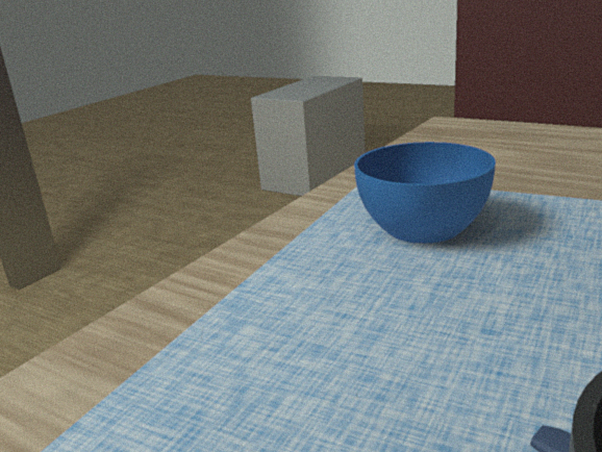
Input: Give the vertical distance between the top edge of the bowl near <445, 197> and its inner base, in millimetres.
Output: 45 millimetres
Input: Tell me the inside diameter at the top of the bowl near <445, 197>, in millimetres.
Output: 86 millimetres
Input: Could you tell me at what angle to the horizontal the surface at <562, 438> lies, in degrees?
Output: 0°
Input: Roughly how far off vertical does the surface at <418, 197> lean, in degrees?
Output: 5°
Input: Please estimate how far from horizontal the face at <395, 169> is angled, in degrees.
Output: 77°
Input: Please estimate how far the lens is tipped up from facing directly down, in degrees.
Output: 67°
